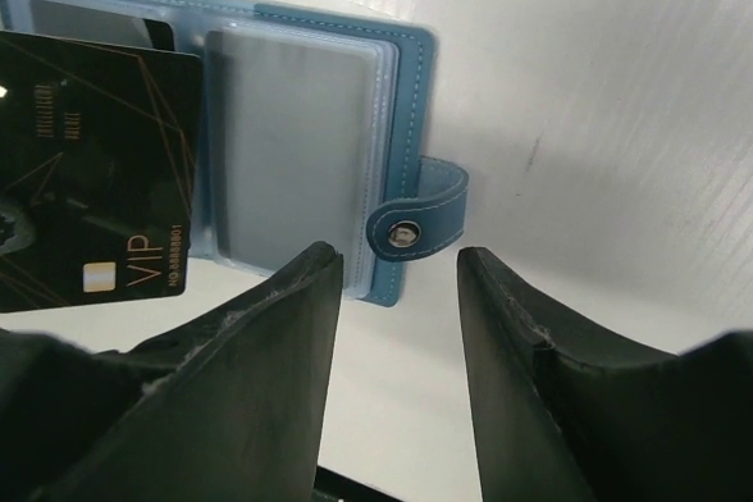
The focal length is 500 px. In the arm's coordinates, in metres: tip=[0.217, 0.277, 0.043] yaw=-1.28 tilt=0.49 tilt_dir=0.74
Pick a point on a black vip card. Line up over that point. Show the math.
Black vip card: at (100, 118)
Where the gripper would land: (398, 250)
Gap right in the picture ≈ -0.090 m
Gap up in the picture ≈ 0.038 m
Picture right, in the arm's axes = (cos(yaw), sin(yaw)) = (cos(-1.28), sin(-1.28)) = (0.287, -0.958)
Picture up, in the arm's axes = (-sin(yaw), cos(yaw)) = (0.958, 0.287)
Move = gap right * picture right + gap up * picture up = -0.090 * (0.287, -0.958) + 0.038 * (0.958, 0.287) = (0.011, 0.097) m
Goal = tip + move = (0.217, 0.277) + (0.011, 0.097) = (0.228, 0.374) m
Distance to move = sqrt(0.011^2 + 0.097^2) = 0.098 m
Lined up to begin with (within 0.02 m)? 0.098 >= 0.02, so no
